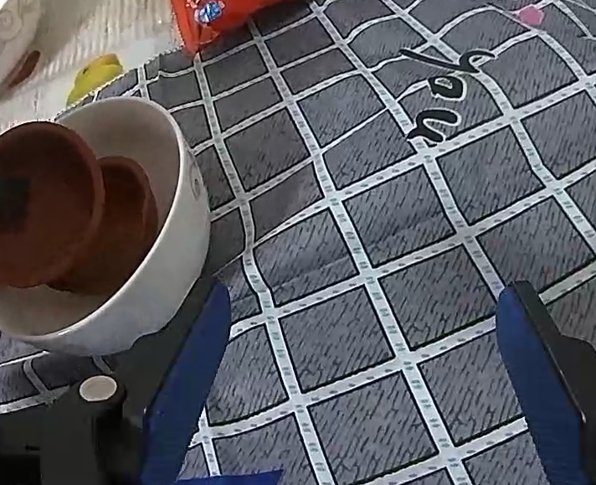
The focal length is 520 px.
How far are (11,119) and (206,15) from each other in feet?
0.63

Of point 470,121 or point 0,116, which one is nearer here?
point 470,121

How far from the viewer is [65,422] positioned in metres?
0.07

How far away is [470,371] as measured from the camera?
17.3 cm

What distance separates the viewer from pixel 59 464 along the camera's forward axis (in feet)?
0.21

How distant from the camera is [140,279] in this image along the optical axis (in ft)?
0.58

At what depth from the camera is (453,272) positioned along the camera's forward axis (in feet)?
0.64

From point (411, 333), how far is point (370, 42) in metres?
0.17

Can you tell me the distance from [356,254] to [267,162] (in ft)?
0.23

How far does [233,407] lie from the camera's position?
20.0cm

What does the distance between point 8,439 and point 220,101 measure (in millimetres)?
243

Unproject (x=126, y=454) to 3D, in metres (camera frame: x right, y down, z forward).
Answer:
(-0.027, 0.034, 0.074)

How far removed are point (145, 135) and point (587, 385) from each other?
0.685 ft

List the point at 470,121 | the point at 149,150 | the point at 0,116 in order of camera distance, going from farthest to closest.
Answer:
the point at 0,116 → the point at 149,150 → the point at 470,121

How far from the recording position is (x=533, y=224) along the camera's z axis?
190 millimetres

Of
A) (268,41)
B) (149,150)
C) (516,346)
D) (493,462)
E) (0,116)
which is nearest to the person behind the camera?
(516,346)

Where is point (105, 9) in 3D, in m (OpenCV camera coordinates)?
(-0.183, -0.203, 0.415)

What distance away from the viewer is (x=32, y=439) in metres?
0.07

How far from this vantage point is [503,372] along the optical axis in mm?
169

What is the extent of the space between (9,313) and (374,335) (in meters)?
0.15

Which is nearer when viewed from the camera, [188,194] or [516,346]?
[516,346]

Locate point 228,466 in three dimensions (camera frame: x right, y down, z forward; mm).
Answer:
(-29, 87, 187)

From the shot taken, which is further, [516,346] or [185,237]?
[185,237]
